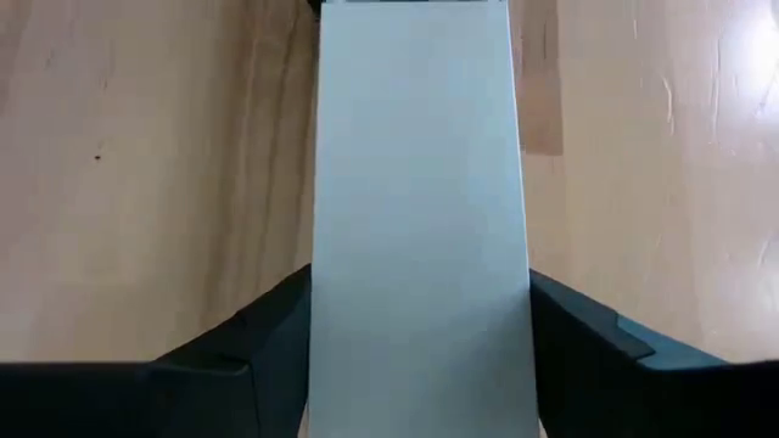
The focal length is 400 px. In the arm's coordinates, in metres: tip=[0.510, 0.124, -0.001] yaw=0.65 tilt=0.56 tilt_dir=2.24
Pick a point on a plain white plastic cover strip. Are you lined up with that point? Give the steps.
Plain white plastic cover strip: pixel (422, 336)
Spot straight below the gripper: (427, 287)
Gap right in the image ~ -0.003 m
Gap up in the image ~ -0.012 m
Image right, in the arm's axes = (cos(yaw), sin(yaw)) = (cos(0.65), sin(0.65)) = (0.796, 0.605)
Image up, in the arm's axes = (-sin(yaw), cos(yaw)) = (-0.605, 0.796)
Move = gap right * image right + gap up * image up = -0.003 * (0.796, 0.605) + (-0.012) * (-0.605, 0.796) = (0.005, -0.011) m
Goal = tip + move = (0.510, 0.124) + (0.005, -0.011) = (0.515, 0.113) m
Length of the move = sqrt(0.005**2 + (-0.011)**2) = 0.012 m
Lined up (within 0.02 m)? 0.012 < 0.02, so yes
